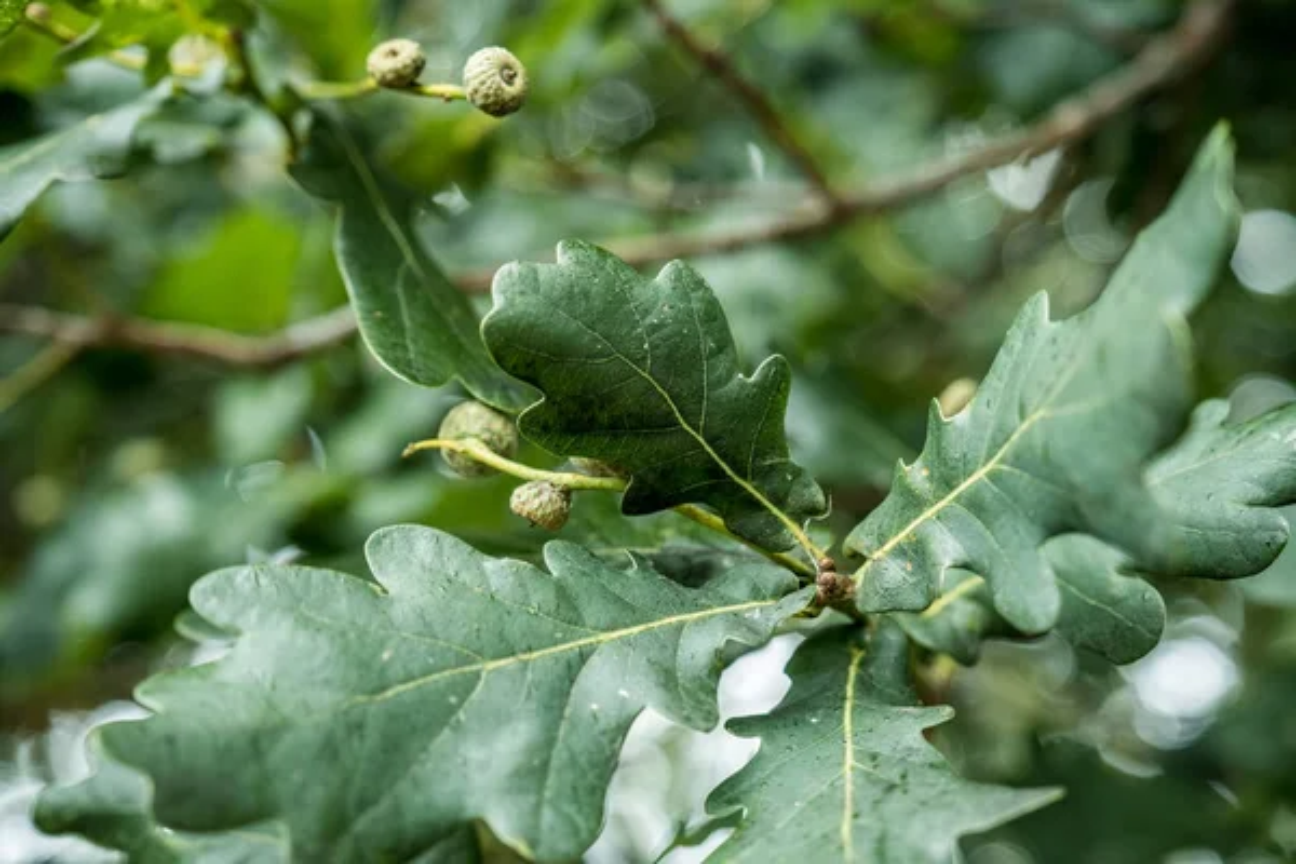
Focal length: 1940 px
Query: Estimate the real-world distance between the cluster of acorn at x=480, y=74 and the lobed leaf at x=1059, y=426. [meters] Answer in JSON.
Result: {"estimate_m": 0.107}
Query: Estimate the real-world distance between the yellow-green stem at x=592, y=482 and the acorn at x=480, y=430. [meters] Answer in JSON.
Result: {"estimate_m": 0.024}
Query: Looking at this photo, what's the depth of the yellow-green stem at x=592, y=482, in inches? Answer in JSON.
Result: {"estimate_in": 11.0}
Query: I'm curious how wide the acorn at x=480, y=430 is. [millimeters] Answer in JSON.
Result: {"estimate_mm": 11}
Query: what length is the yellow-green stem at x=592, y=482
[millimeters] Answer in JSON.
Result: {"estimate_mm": 62}
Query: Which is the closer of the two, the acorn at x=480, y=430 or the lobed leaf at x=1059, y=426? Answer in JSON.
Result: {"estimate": "lobed leaf"}
